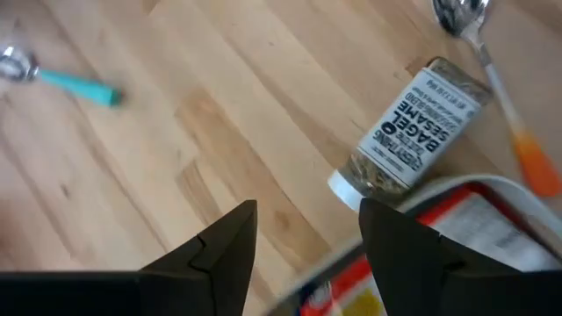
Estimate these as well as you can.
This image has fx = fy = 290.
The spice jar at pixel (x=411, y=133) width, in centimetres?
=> 4.2
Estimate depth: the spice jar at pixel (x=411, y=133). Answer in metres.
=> 0.175
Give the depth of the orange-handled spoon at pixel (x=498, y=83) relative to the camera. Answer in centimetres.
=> 19.3
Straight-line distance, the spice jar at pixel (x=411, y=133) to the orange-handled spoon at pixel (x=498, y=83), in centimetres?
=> 8.0
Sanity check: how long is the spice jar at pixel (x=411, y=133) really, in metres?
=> 0.107
